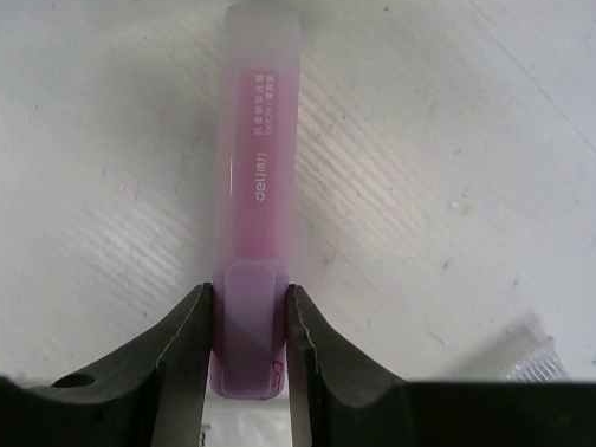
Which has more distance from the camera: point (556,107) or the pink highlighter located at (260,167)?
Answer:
Point (556,107).
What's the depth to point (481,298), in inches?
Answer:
7.6 in.
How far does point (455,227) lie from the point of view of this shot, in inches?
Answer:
7.3 in.
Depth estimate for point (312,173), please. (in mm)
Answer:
175 mm.
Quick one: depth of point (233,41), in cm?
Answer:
13.2 cm.
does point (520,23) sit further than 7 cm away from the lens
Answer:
Yes.
